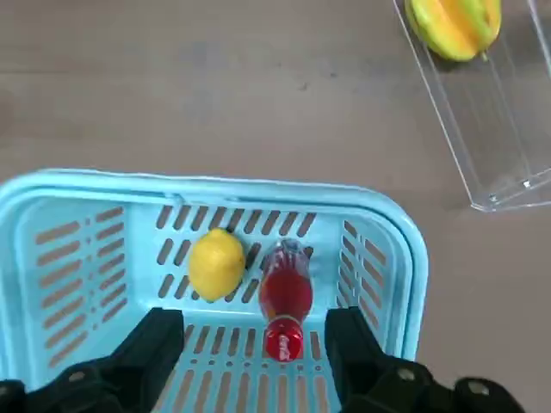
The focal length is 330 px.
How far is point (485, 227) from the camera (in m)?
0.41
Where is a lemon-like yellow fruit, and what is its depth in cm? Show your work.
Position in the image: (217, 260)
Opposite edges: (190, 281), (242, 247)
Size in the image = √((242 − 190)² + (281 − 247)²) = 62 px
Real size ≈ 6.9 cm
Distance from the camera = focal length × real size / size in the image = 330 × 6.9 / 62 = 36.7 cm
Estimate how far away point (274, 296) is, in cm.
28.5
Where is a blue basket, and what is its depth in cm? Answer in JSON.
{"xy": [96, 243], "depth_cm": 34.4}
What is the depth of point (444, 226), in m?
0.41
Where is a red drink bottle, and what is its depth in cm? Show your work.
Position in the image: (286, 286)
Opposite edges: (259, 300), (312, 300)
Size in the image = 312 − 259 = 53 px
Real size ≈ 4.7 cm
Distance from the camera = focal length × real size / size in the image = 330 × 4.7 / 53 = 29.3 cm
